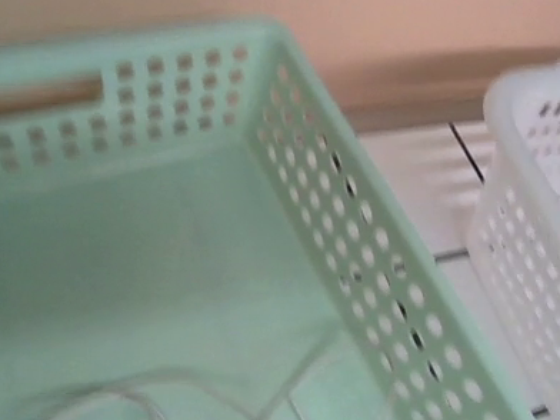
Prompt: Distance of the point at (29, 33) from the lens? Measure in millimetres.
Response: 285

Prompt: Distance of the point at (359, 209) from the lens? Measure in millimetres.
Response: 261

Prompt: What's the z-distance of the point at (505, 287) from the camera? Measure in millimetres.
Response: 299

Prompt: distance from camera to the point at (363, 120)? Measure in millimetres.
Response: 404

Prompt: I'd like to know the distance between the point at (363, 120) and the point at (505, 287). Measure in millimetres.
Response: 161

